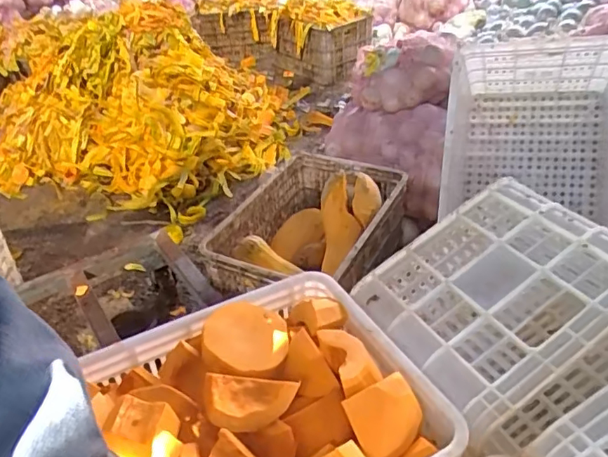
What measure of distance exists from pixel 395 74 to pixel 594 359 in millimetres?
1049

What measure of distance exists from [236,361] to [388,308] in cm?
22.5

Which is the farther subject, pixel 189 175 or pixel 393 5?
pixel 393 5

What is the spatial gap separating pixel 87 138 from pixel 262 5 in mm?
1045

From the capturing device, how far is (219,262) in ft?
4.031

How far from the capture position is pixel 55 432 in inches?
12.51

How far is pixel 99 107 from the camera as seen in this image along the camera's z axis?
1.983 meters

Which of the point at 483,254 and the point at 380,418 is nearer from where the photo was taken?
the point at 380,418

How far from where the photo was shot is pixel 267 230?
4.755ft

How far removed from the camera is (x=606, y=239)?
726 mm

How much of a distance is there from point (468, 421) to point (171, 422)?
33.9 cm

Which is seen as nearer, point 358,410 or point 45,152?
point 358,410

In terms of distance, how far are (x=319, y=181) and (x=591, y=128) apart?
0.701 metres

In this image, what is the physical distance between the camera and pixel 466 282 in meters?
0.759

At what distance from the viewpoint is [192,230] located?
1714 millimetres

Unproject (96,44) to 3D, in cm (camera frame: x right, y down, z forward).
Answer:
(-76.0, -67.2, 197.7)

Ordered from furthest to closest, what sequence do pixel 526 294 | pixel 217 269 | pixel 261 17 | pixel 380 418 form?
1. pixel 261 17
2. pixel 217 269
3. pixel 526 294
4. pixel 380 418

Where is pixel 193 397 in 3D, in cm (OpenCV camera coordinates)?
(-13.5, 20.6, 65.8)

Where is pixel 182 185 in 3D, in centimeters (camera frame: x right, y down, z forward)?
(-41.0, -14.5, 181.8)

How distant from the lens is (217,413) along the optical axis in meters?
0.627

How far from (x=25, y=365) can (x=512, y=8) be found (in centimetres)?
249.1

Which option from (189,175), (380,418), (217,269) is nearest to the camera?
(380,418)

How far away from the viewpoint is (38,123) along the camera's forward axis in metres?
2.030
